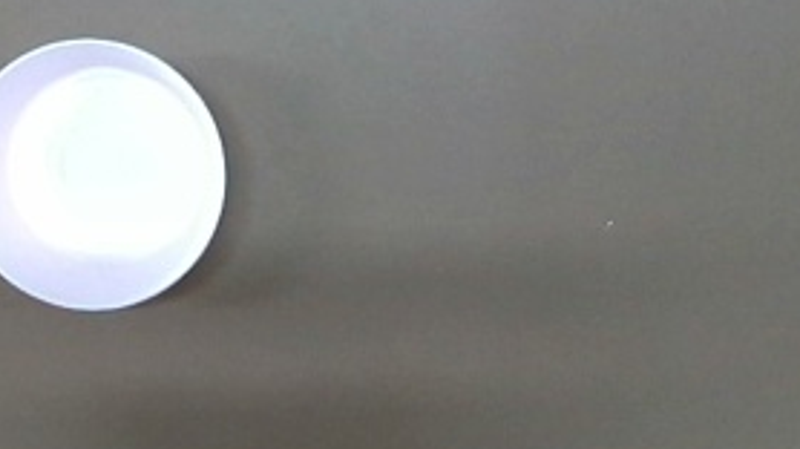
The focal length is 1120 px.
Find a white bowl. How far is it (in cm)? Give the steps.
Location: (90, 168)
Endpoints: (89, 41), (89, 309)
Size in the image = 309 - 41 = 268 px
Actual size ≈ 12.1 cm
Distance from the camera = focal length * actual size / size in the image = 1120 * 12.1 / 268 = 50.6 cm
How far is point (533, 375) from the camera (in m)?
0.530
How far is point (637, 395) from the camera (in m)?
0.528
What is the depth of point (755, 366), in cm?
52.4
